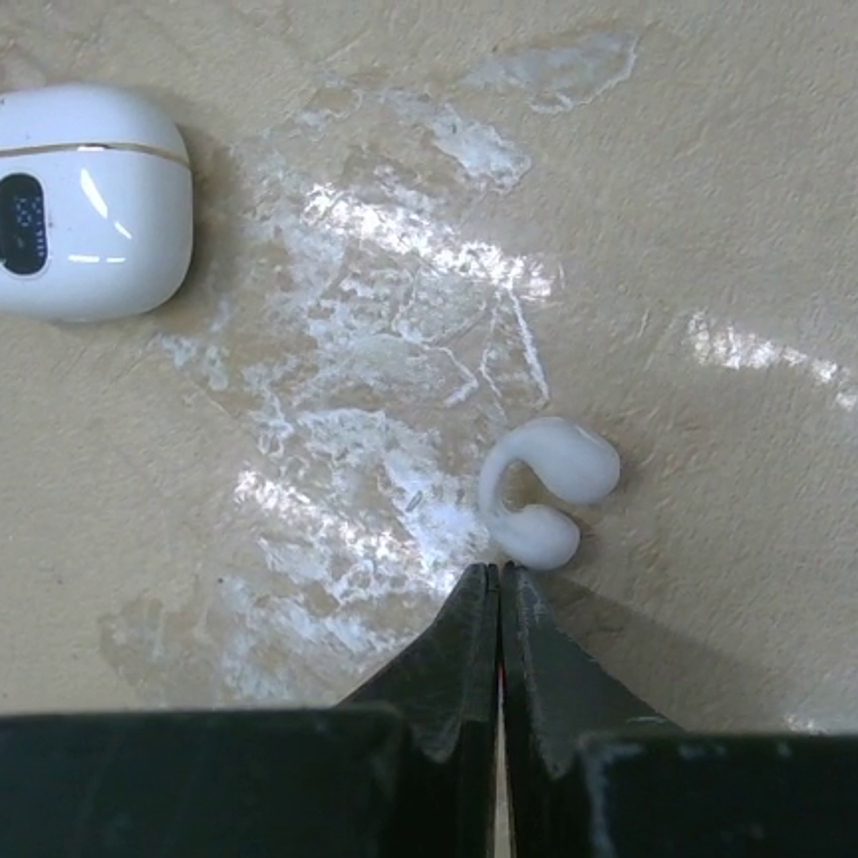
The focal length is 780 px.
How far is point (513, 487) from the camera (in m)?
0.152
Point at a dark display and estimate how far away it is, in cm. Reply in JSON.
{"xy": [18, 197], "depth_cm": 14.8}
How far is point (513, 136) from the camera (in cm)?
14.6
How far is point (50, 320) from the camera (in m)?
0.162
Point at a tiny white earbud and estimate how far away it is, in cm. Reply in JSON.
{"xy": [574, 461], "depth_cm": 13.8}
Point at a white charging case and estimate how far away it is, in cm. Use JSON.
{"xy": [66, 179], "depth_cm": 14.6}
